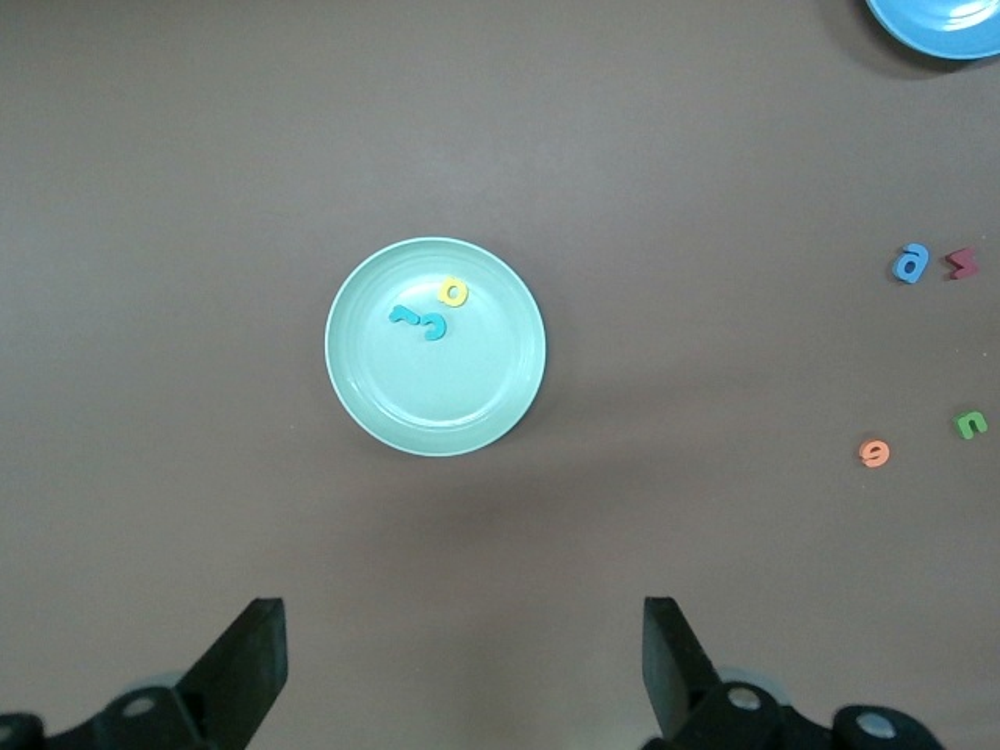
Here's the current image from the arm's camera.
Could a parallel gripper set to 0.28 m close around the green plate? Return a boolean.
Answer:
True
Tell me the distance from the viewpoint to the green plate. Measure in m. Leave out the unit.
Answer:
0.566
